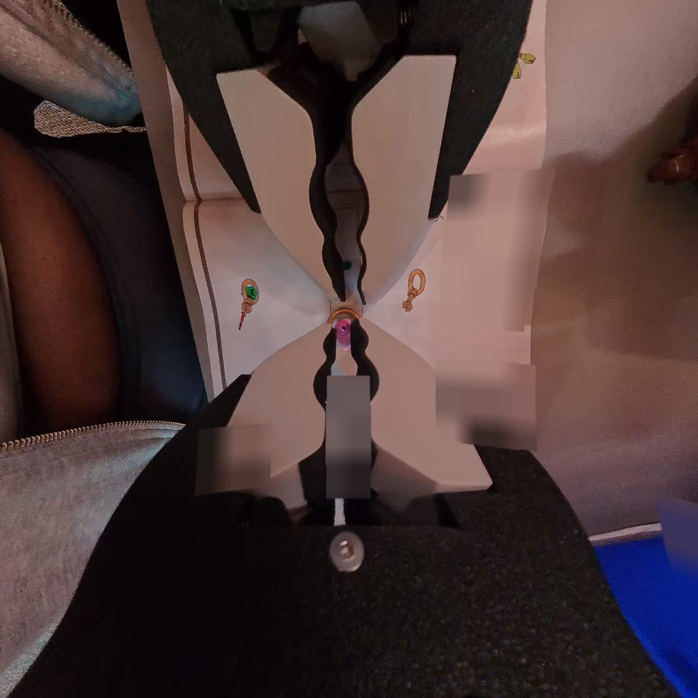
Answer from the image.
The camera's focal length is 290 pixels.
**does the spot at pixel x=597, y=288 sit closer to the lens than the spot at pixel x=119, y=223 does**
Yep.

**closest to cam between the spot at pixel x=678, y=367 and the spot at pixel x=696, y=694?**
The spot at pixel x=696, y=694 is closer to the camera.

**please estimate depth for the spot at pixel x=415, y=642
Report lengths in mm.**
Roughly 40 mm.

